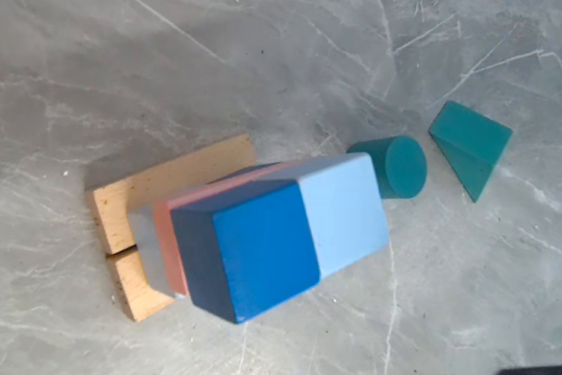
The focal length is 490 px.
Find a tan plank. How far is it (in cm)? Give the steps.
Location: (146, 299)
Opposite edges: (119, 253), (154, 312)
Size in pixels = √((154 − 119)² + (312 − 253)²) = 69 px
Physical size ≈ 2.7 cm
Distance from the camera = focal length × physical size ÷ size in pixels = 490 × 2.7 ÷ 69 = 19.2 cm
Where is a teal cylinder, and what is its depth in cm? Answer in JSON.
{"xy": [400, 161], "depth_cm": 24.8}
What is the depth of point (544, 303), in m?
0.344
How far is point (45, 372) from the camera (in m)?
0.191
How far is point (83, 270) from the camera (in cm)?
20.1
